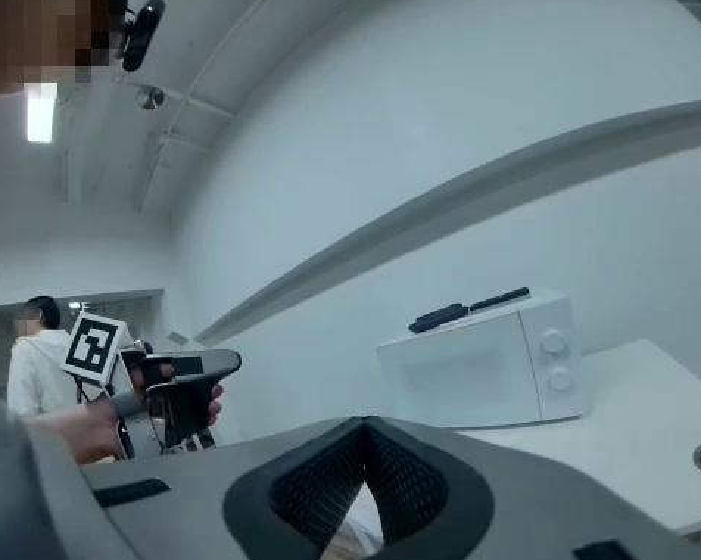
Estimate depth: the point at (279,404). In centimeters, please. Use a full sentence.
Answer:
From where the picture was taken, the point at (279,404) is about 155.3 centimeters away.
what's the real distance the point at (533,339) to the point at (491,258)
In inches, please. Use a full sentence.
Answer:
In the real scene, the point at (533,339) and the point at (491,258) are separated by 22.1 inches, point to point.
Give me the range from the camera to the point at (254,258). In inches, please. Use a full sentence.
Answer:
The estimated depth of the point at (254,258) from the camera is 54.9 inches.
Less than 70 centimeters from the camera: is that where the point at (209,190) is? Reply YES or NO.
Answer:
NO
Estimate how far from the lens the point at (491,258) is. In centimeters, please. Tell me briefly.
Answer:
The point at (491,258) sits 79.8 centimeters from the camera.
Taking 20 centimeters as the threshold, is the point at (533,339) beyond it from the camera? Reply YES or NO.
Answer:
YES
